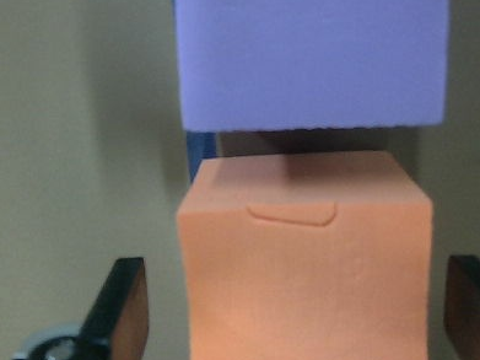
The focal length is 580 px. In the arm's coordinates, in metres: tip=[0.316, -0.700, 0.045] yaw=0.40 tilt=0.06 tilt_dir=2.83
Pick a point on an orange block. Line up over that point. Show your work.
Orange block: at (307, 247)
Going straight down, the gripper lands at: (296, 277)
Error right in the image ≈ 0.002 m
Error up in the image ≈ 0.015 m
Image right, in the arm's axes = (cos(yaw), sin(yaw)) = (cos(0.40), sin(0.40)) = (0.921, 0.389)
Image up, in the arm's axes = (-sin(yaw), cos(yaw)) = (-0.389, 0.921)
Move = error right × image right + error up × image up = 0.002 × (0.921, 0.389) + 0.015 × (-0.389, 0.921) = (-0.004, 0.015) m
New position = tip + move = (0.316, -0.700) + (-0.004, 0.015) = (0.312, -0.685) m
Length of the move = √((-0.004)² + 0.015²) = 0.016 m
Lined up before moving (within 0.02 m)? 0.016 < 0.02, so yes
